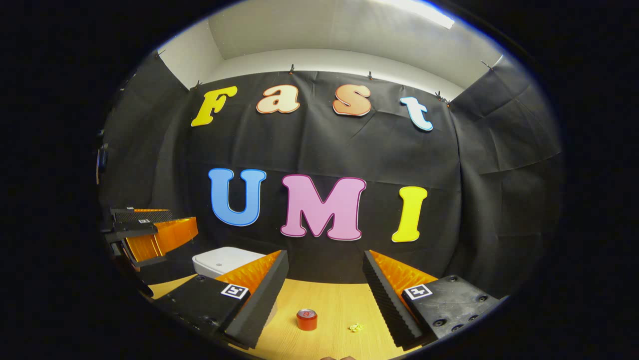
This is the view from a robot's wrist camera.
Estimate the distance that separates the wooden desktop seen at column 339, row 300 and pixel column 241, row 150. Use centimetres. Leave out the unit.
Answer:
91.4
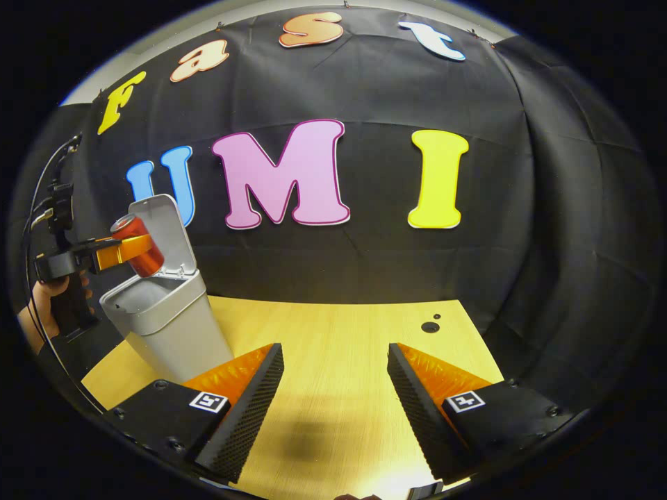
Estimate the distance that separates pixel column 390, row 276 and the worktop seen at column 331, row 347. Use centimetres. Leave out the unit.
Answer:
29.5
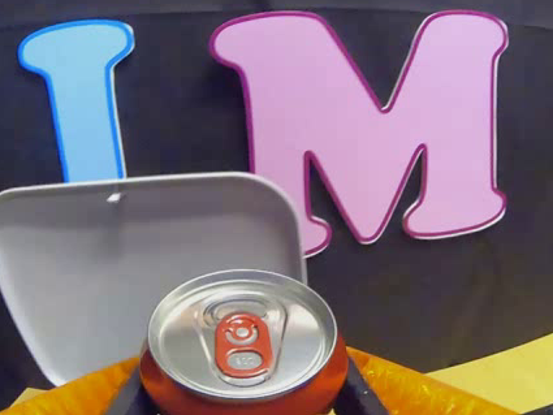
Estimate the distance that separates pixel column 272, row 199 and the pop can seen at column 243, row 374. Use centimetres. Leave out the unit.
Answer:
12.7
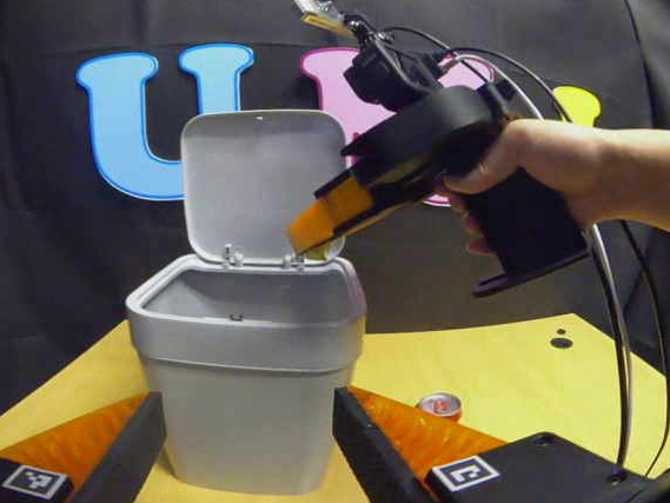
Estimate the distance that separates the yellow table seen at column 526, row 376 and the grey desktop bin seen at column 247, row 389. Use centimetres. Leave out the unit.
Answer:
58.8
